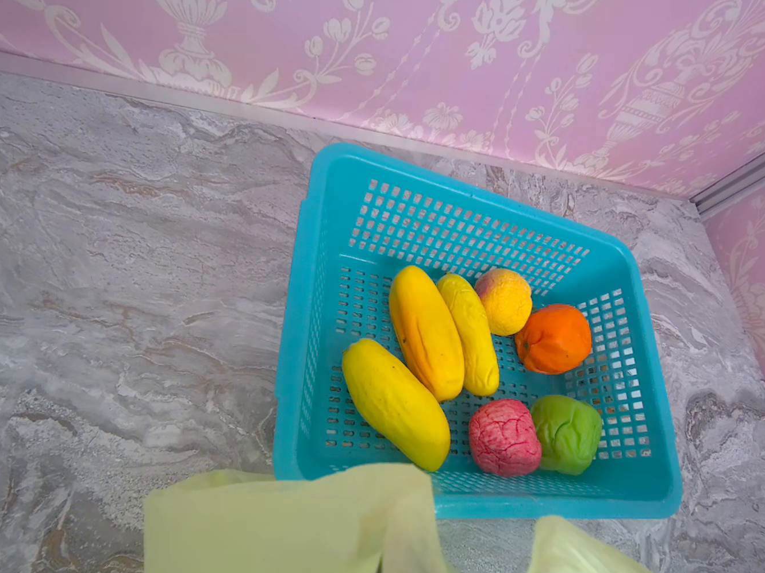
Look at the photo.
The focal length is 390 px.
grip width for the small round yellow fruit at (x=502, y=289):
5 cm
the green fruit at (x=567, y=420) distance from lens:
37 cm
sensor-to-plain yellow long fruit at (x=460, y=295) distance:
39 cm
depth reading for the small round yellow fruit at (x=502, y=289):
40 cm
